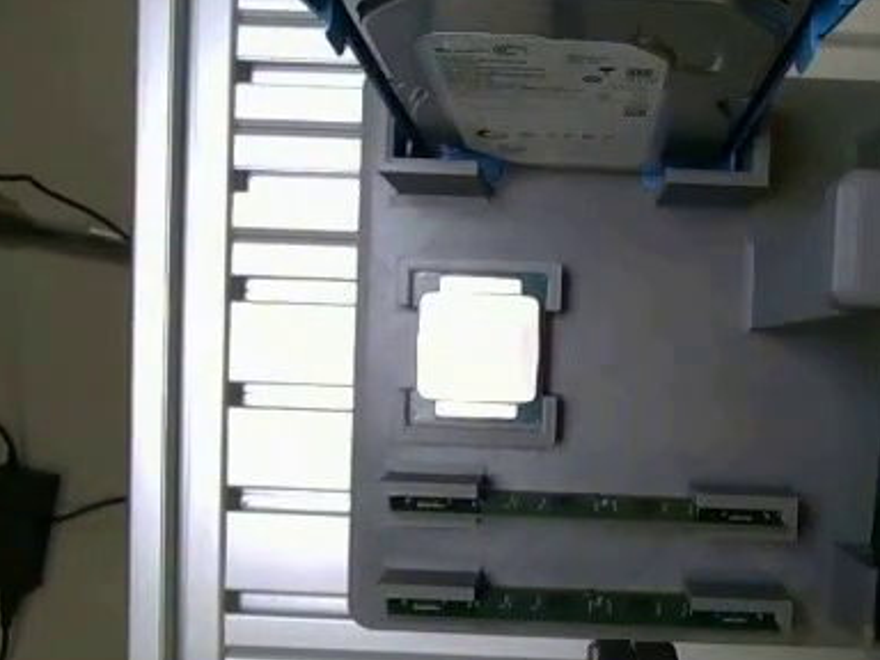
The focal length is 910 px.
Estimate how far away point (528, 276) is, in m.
0.316
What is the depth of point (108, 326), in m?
1.187
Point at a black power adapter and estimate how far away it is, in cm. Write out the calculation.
Position in the image: (17, 528)
Opposite edges: (1, 597), (29, 469)
Span in pixels = sqrt((29 - 1)^2 + (597 - 469)^2) = 131 px
Real span: about 18.0 cm
Distance = focal length * real span / span in pixels = 910 * 18.0 / 131 = 125.0 cm
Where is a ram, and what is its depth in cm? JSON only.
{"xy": [585, 601], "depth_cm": 33.2}
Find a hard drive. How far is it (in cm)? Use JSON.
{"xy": [585, 69], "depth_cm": 22.1}
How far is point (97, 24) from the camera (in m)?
1.147
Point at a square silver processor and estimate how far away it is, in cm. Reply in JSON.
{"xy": [480, 349], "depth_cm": 31.5}
